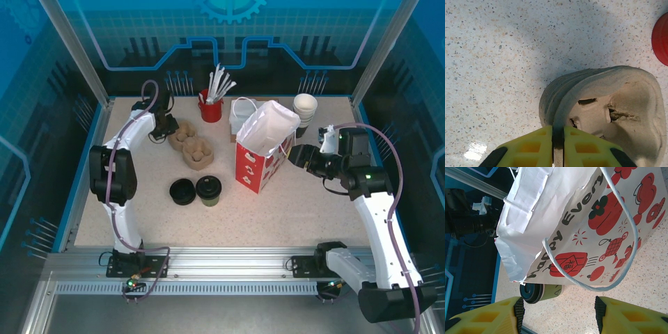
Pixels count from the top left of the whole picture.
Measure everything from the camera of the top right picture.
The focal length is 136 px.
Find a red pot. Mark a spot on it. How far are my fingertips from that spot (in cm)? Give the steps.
Where the fingertips would meet: at (558, 133), depth ≈ 9.3 cm
Red pot: at (661, 38), depth ≈ 19.8 cm
Ahead = object depth − fingertip depth = 19.8 − 9.3 = 10.5 cm
Right of the fingertips ≈ 15.3 cm
Down from the fingertips ≈ -10.0 cm
Distance = √(ahead² + right² + down²) = √(10.5² + 15.3² + (-10.0)²) = 21.1 cm
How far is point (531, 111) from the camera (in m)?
0.191
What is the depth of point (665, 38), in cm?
19.2
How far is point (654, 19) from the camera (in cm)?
21.1
